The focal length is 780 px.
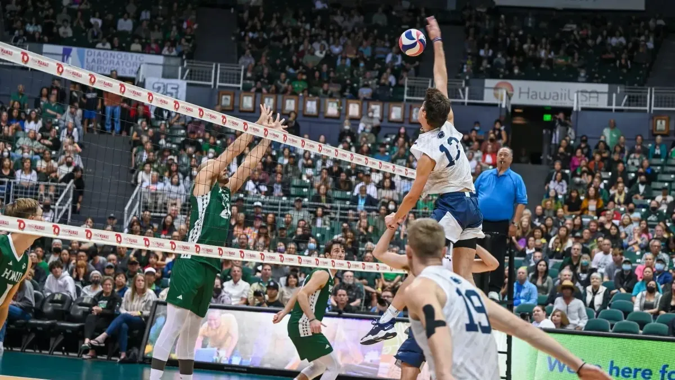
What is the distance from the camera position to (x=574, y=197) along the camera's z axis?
69.2 ft

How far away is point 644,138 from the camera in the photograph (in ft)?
86.2

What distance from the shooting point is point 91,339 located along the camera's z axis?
46.9 feet

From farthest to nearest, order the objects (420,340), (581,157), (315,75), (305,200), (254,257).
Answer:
(315,75) → (581,157) → (305,200) → (254,257) → (420,340)

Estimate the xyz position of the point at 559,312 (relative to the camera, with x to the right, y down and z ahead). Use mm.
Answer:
(3794, 2081, 13336)

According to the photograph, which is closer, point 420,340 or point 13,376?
point 420,340

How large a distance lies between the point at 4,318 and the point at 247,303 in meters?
7.11

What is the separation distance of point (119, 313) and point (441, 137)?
9.13 metres

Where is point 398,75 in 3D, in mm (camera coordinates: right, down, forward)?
(2309, -4342, 29594)

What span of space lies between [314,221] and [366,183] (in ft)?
9.92

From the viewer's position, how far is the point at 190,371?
826cm

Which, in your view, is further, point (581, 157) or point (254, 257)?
point (581, 157)

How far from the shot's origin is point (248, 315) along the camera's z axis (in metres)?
13.6

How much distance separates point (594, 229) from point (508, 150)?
918 cm

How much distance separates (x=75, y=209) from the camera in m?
20.3

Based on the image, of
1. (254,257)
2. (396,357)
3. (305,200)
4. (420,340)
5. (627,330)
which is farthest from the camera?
(305,200)

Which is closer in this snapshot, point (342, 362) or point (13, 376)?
point (13, 376)

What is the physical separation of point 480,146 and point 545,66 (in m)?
7.53

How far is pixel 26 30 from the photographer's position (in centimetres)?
2862

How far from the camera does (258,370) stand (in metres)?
13.4

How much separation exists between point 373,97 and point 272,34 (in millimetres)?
6019

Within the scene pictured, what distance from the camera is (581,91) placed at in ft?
90.4

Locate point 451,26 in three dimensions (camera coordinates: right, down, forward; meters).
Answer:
(4.88, -6.97, 33.31)
